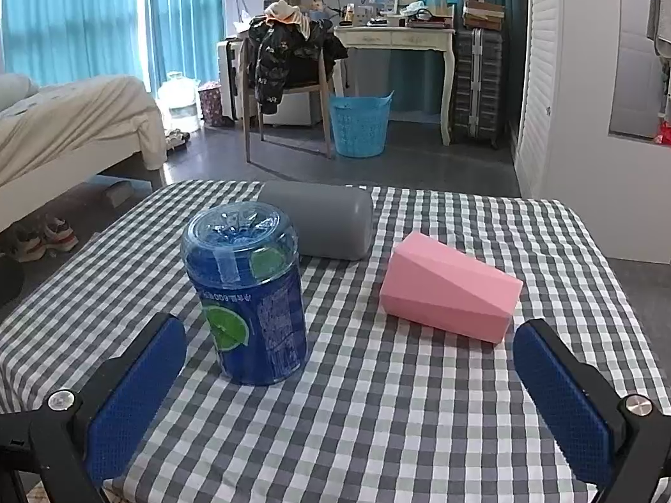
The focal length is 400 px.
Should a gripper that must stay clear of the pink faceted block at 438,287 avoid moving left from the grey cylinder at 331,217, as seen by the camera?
no
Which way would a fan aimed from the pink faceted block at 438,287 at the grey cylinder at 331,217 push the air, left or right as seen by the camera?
left
